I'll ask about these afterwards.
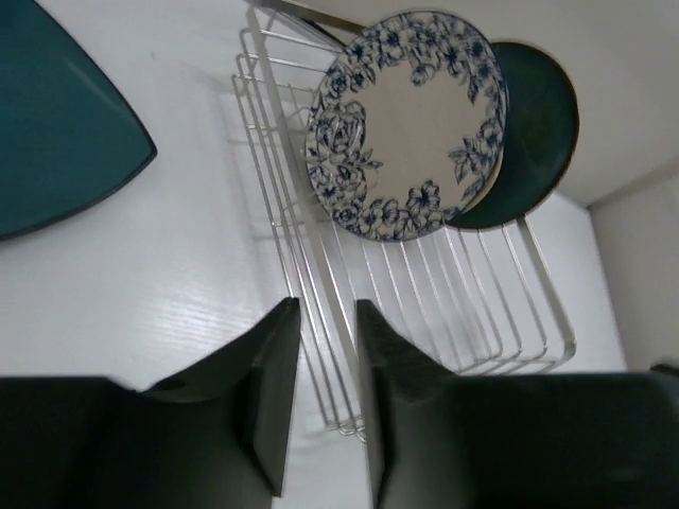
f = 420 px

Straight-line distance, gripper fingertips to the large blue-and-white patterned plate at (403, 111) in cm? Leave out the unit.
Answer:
30.5
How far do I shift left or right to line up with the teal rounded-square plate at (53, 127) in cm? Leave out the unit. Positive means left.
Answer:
+21.6
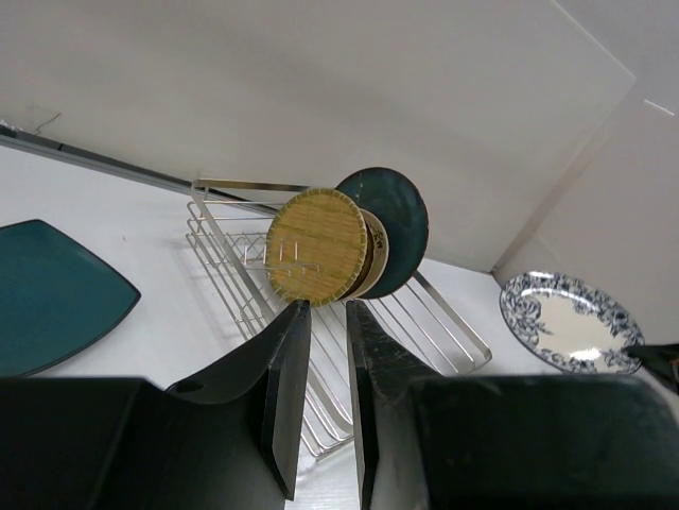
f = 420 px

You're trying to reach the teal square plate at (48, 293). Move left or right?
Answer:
left
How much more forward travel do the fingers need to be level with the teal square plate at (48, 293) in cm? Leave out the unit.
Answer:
17.0
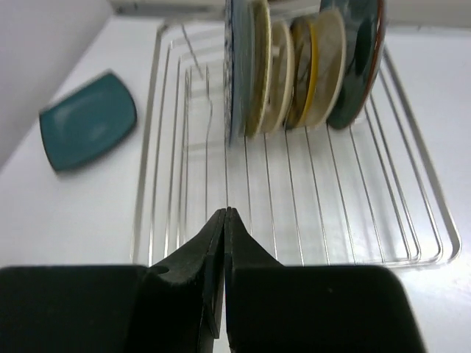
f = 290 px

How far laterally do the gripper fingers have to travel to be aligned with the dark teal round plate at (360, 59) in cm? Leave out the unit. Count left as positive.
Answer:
-13.1
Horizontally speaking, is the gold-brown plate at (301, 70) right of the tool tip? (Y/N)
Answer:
Y
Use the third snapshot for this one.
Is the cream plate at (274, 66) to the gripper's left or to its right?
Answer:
right
